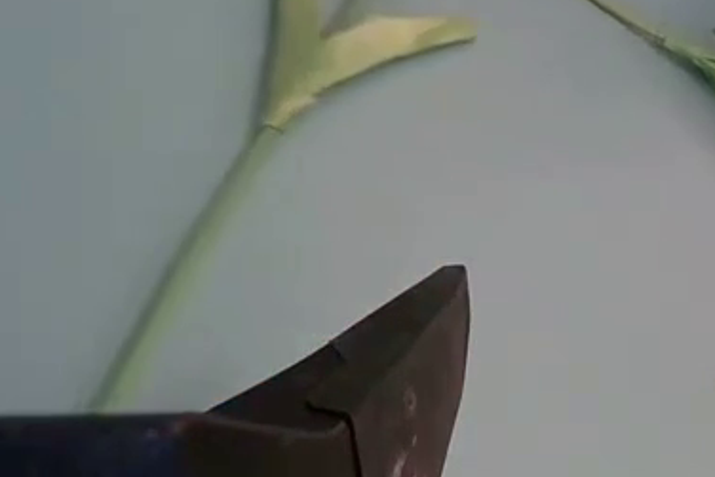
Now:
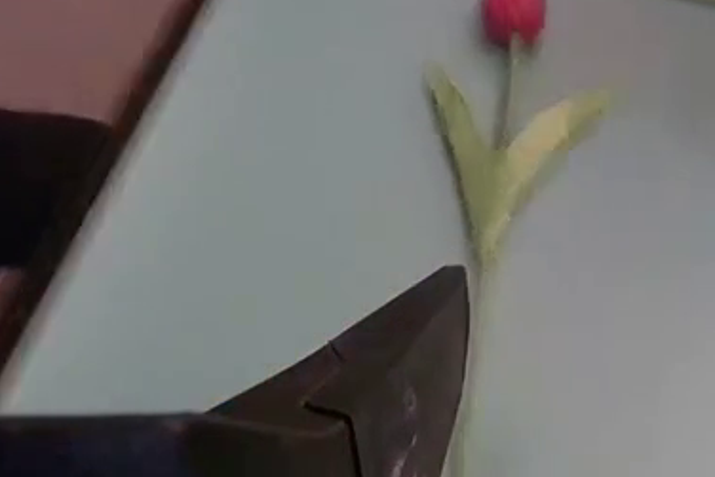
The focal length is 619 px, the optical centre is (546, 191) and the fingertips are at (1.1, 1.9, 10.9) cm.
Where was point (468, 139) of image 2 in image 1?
[302, 6]
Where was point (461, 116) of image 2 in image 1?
out of view
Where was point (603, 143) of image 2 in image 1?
[439, 74]
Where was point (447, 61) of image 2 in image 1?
out of view
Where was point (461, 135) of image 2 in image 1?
out of view
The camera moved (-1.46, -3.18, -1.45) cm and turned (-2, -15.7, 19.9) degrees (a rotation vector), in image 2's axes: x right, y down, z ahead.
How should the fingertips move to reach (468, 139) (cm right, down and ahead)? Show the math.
Match in image 1: (302, 6)
Lens distortion: small
Corrected for the turn = (302, 6) rotated by (2, 15.7, -19.9) degrees = (431, 58)
Disparity in y = 58 − 139 = -81 px
Pixels from centre = 58 − 191 = -133 px
Depth = (focal length × move down − pixels from centre × move ahead) ÷ disparity = (619 × (-3.18) − (-133) × (-1.45)) ÷ (-81) = (-1968.42 − 192.85) ÷ (-81) = -2161.27 ÷ (-81) = 26.7 cm
Right of the camera = (x − centre x) × depth ÷ focal length = (468 − 546) × 26.7 ÷ 619 = -3.4 cm
Down from the camera = (y − centre y) × depth ÷ focal length = (139 − 191) × 26.7 ÷ 619 = -2.2 cm
From the fingertips = (right, down, depth) − fingertips = (-3.4, -2.2, 26.7) − (1.1, 1.9, 10.9) = (-4.5, -4.1, 15.8) cm
Between the fingers? no
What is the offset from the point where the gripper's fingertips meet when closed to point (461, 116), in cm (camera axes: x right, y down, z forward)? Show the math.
Match in image 1: out of view, so can't triangulate
Depth by eye ≈ 27.9 cm
Right of the camera = (x − centre x) × depth ÷ focal length = (461 − 546) × 27.9 ÷ 619 = -3.8 cm
Down from the camera = (y − centre y) × depth ÷ focal length = (116 − 191) × 27.9 ÷ 619 = -3.4 cm
From the fingertips = (right, down, depth) − fingertips = (-3.8, -3.4, 27.9) − (1.1, 1.9, 10.9) = (-4.9, -5.3, 17.0) cm
Between the fingers? no
